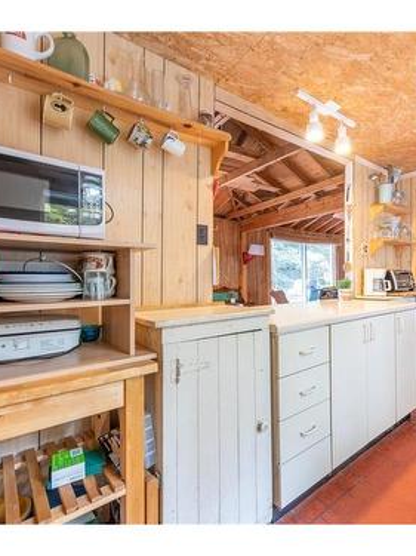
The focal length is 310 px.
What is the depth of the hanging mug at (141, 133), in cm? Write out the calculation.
Endpoints: (130, 128), (152, 143)
Physical size ≈ 11.2 cm
Apparent size = √((152 − 130)² + (143 − 128)²) = 27 px
Distance from the camera = focal length × physical size ÷ apparent size = 310 × 11.2 ÷ 27 = 128.6 cm
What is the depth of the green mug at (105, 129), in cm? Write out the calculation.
Endpoints: (91, 114), (118, 138)
Physical size ≈ 14.1 cm
Apparent size = √((118 − 91)² + (138 − 114)²) = 36 px
Distance from the camera = focal length × physical size ÷ apparent size = 310 × 14.1 ÷ 36 = 121.4 cm
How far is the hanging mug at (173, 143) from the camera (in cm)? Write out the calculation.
Endpoints: (162, 138), (185, 151)
Physical size ≈ 12.0 cm
Apparent size = √((185 − 162)² + (151 − 138)²) = 26 px
Distance from the camera = focal length × physical size ÷ apparent size = 310 × 12.0 ÷ 26 = 143.1 cm
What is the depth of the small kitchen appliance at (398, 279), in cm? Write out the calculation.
Endpoints: (385, 280), (415, 281)
Physical size ≈ 26.7 cm
Apparent size = √((415 − 385)² + (281 − 280)²) = 30 px
Distance from the camera = focal length × physical size ÷ apparent size = 310 × 26.7 ÷ 30 = 275.9 cm
